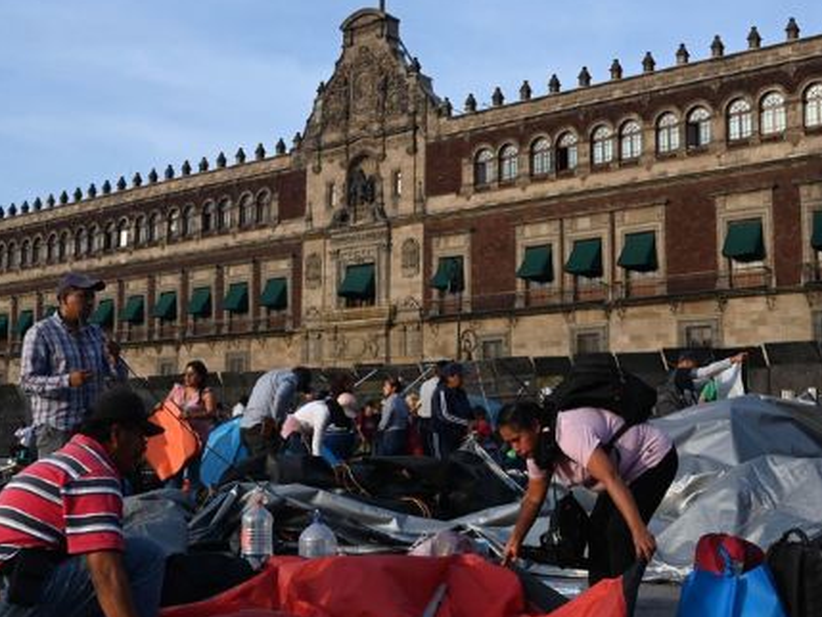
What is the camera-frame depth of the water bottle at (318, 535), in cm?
620.3
